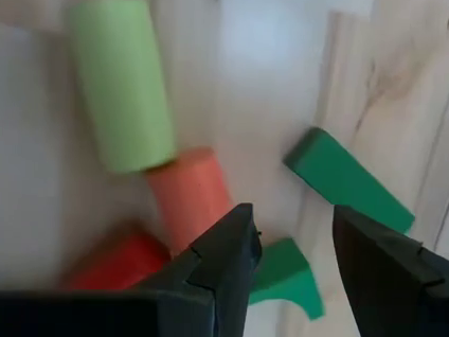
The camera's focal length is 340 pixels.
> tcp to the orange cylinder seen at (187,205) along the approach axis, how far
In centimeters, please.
That'd be 2.4 centimeters.
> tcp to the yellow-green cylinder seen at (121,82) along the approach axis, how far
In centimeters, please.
That'd be 2.3 centimeters.
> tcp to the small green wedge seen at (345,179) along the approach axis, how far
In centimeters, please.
That'd be 5.4 centimeters.
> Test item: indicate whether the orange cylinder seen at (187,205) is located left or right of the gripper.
Left.
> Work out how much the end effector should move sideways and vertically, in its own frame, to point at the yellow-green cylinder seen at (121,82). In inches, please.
Move 2.3 inches to the left and 1.5 inches up.
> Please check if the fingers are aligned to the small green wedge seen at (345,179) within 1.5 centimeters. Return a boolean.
False
